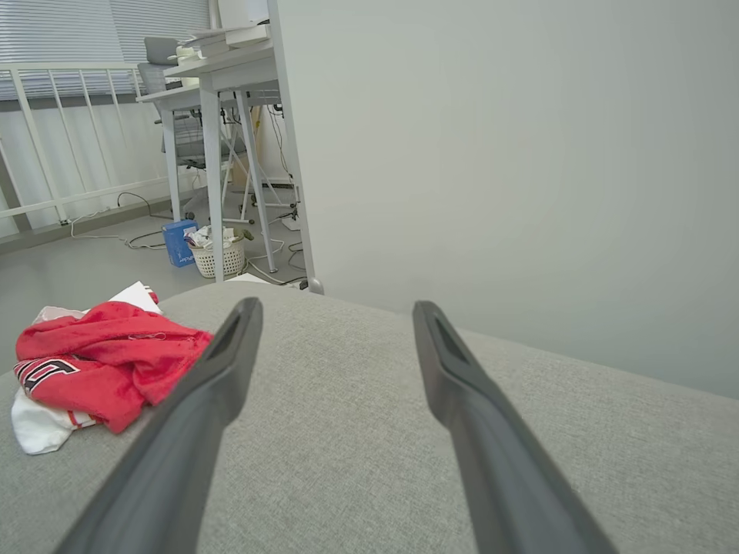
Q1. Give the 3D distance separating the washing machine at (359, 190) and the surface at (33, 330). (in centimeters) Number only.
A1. no washing machine in view

Q2. Point to any garment, then give the depth in centimeters.
A2. (98, 362), 31.4 cm

Q3. What's the camera depth reading for the surface at (95, 22) (centimeters)? Number only.
A3. 233.3

